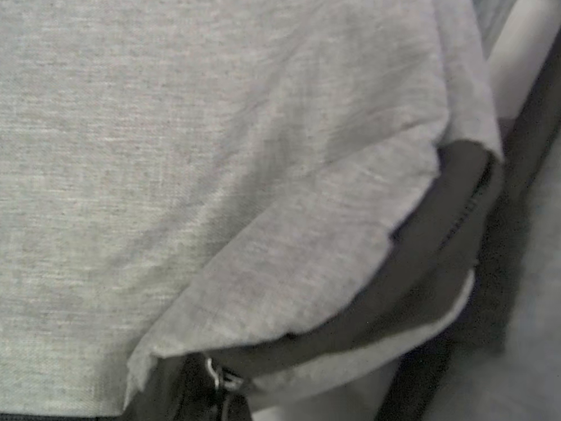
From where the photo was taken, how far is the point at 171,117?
0.117 meters

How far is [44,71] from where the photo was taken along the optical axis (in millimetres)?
117

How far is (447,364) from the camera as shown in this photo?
0.356 feet

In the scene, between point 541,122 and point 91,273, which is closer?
point 91,273

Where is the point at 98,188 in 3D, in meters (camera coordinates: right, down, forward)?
(-0.056, -0.006, 0.109)

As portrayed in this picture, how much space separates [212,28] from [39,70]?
6.1cm

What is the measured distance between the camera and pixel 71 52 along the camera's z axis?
12.0cm

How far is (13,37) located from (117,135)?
55mm

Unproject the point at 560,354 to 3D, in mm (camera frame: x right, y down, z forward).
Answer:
(67, 33, 107)

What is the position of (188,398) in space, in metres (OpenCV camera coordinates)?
(-0.025, 0.046, 0.098)

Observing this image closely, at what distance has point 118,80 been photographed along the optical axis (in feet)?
0.390

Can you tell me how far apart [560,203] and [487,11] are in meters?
0.071

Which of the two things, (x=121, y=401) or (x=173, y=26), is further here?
(x=173, y=26)

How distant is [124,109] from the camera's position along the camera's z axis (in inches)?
4.57

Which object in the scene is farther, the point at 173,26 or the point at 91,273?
the point at 173,26

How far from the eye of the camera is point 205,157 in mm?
113

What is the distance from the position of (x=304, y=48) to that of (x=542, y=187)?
2.95 inches

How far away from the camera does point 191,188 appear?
110 mm

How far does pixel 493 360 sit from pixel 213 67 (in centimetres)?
11.0

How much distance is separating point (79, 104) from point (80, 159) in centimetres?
1.8

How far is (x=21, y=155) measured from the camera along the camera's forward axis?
0.108 metres
